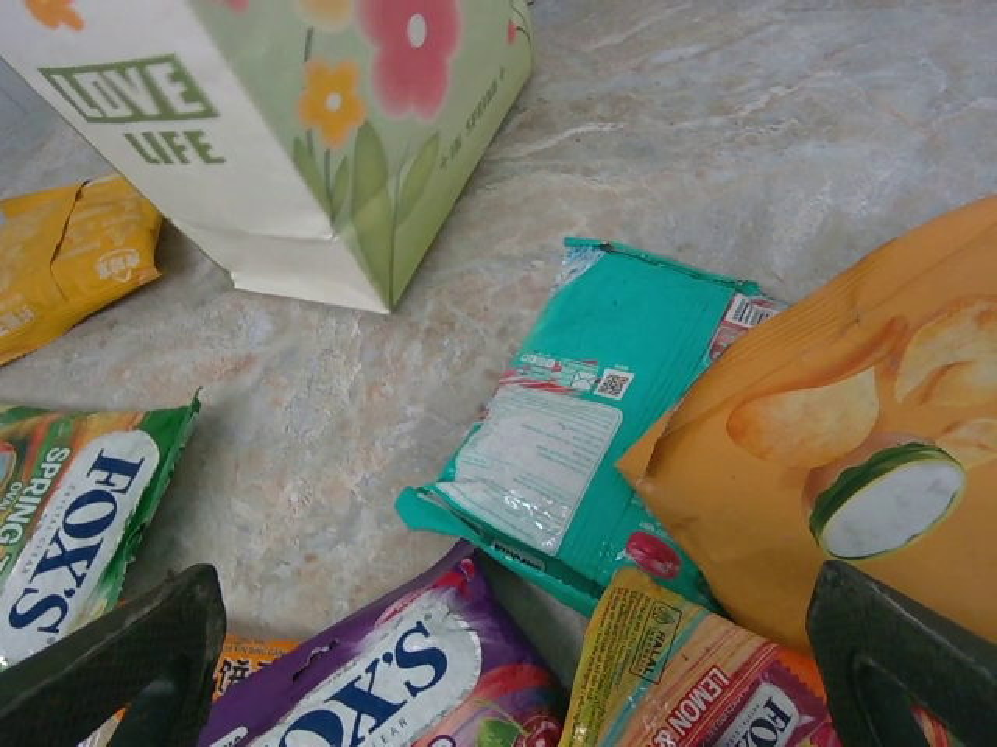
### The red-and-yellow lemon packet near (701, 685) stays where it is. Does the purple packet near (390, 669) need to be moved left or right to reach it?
right

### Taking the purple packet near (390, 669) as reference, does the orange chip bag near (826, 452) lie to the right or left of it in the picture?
right

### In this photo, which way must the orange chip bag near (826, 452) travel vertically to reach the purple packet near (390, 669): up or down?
down

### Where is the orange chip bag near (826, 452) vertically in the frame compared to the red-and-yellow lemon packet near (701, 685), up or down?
up

